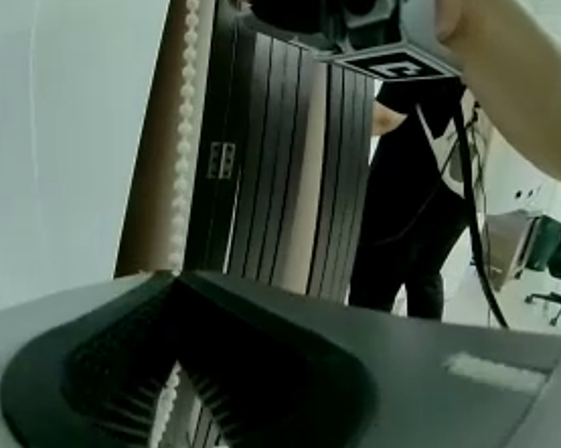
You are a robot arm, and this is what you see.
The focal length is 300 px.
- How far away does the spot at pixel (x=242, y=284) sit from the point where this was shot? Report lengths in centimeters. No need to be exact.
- approx. 11 cm
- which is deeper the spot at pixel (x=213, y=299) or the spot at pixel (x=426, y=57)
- the spot at pixel (x=426, y=57)
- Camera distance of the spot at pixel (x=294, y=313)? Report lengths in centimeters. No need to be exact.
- approx. 9 cm
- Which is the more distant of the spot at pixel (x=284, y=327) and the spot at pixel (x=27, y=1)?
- the spot at pixel (x=27, y=1)
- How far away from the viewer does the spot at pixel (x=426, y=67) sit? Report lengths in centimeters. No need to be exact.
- approx. 17 cm
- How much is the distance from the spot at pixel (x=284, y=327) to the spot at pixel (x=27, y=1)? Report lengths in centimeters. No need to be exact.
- approx. 32 cm
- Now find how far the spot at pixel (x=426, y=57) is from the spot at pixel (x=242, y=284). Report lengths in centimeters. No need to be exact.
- approx. 15 cm
